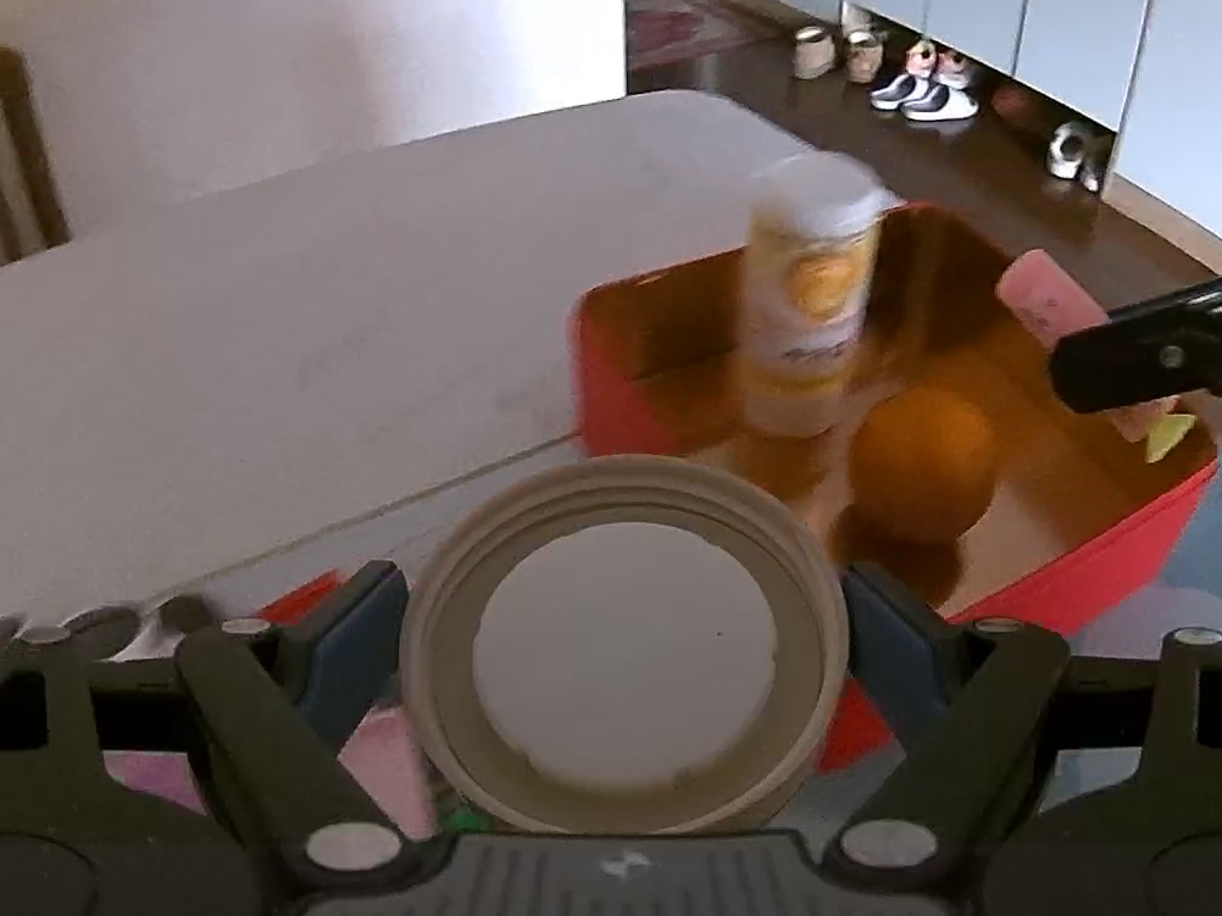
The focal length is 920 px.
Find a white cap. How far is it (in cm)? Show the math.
Location: (817, 193)
Endpoints: (753, 195), (888, 195)
Apparent size = 888 - 753 = 135 px
True size ≈ 4.8 cm
Distance from the camera = focal length × true size / apparent size = 920 × 4.8 / 135 = 32.7 cm
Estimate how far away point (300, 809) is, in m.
0.066
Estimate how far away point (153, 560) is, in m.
0.322
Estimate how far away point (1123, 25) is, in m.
1.745
